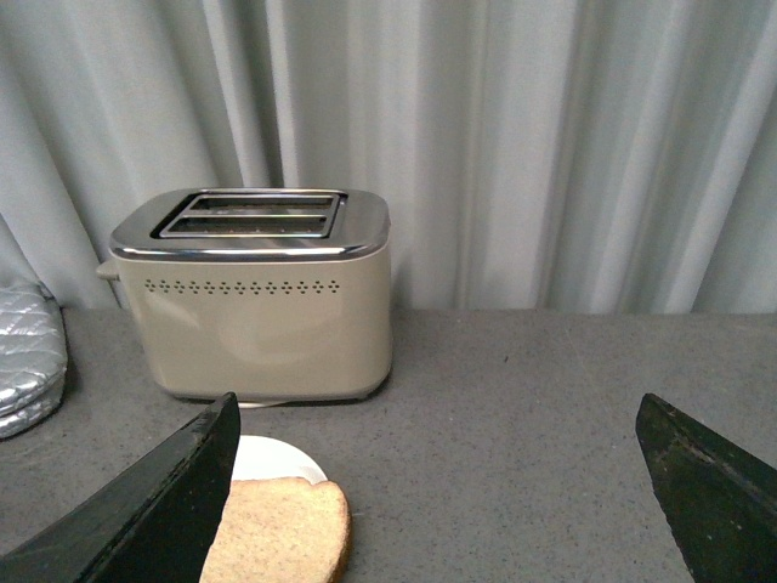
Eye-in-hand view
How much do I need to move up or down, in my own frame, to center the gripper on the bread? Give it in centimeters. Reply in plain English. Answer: The bread is 25.9 cm down.
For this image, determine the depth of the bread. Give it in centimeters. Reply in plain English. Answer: Close to 35.8 cm.
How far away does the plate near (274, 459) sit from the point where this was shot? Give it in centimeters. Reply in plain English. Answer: Close to 42.7 cm.
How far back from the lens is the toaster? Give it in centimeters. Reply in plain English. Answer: Close to 42.6 cm.
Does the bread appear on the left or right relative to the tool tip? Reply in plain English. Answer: Left!
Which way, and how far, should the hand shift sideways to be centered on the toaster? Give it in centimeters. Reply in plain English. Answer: 12.2 cm left or so.
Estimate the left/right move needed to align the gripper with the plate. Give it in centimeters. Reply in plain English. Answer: It comes to 11.0 cm left.
